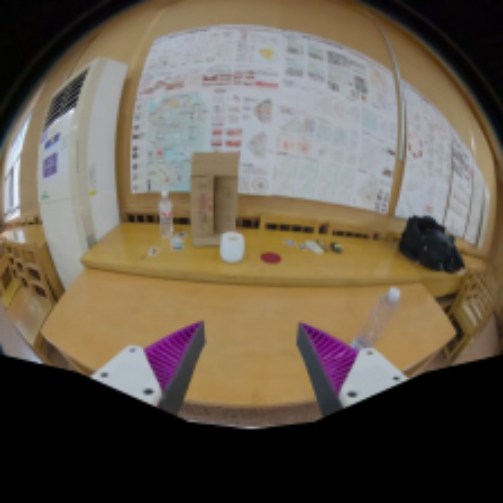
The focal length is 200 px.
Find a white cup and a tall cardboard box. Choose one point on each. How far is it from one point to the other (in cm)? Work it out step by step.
White cup: pixel (232, 243), depth: about 72.2 cm
Tall cardboard box: pixel (214, 180), depth: about 86.9 cm
Offset across the image: about 31.8 cm
Depth offset = 86.9 - 72.2 = 14.7 cm
Straight-line distance = sqrt(offset across the image^2 + depth offset^2) = sqrt(31.8^2 + 14.7^2) = 35.0 cm
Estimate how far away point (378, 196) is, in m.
1.059
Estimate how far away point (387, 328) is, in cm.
54.9
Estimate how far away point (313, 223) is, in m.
1.126
